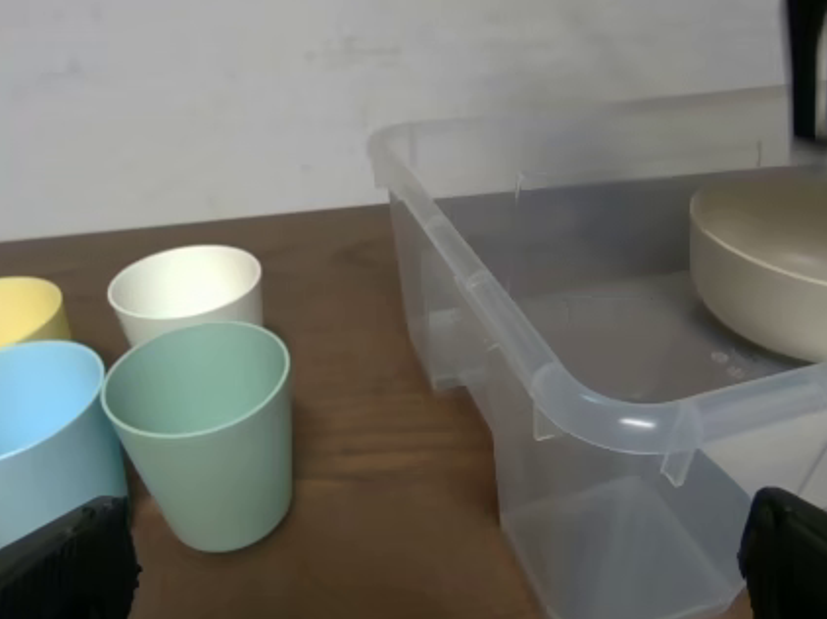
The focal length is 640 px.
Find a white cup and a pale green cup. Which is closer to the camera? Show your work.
White cup: pixel (193, 286), depth ≈ 36.5 cm
Pale green cup: pixel (196, 386), depth ≈ 30.8 cm
Compare the depths: 30.8 < 36.5
Answer: pale green cup
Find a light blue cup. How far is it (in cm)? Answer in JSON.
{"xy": [4, 457], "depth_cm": 23.0}
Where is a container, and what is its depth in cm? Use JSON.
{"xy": [649, 418], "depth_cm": 16.3}
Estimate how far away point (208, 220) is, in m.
0.602
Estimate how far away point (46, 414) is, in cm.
29.5
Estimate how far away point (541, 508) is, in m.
0.232
